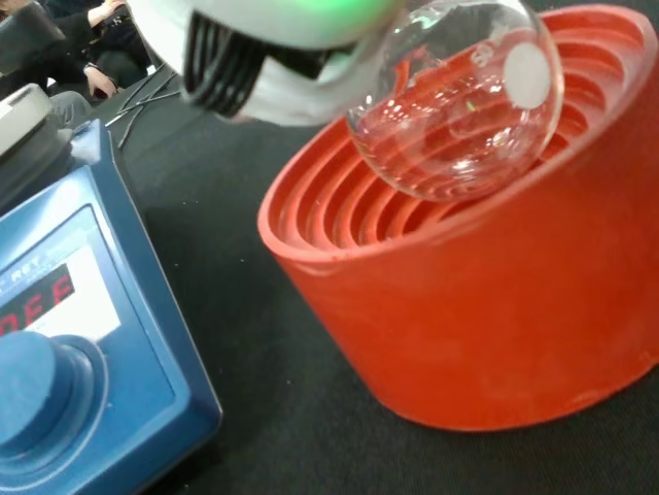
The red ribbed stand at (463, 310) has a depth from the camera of 11.4 cm.
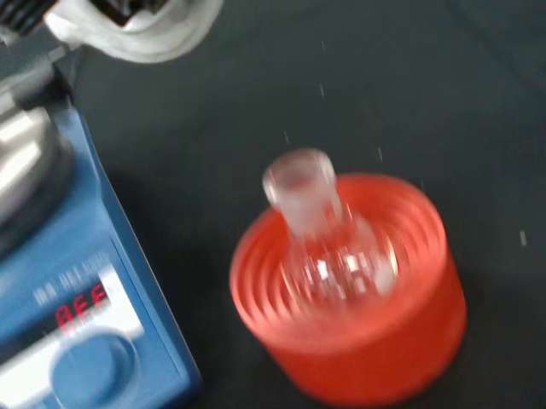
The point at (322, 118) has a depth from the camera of 37.2 cm.
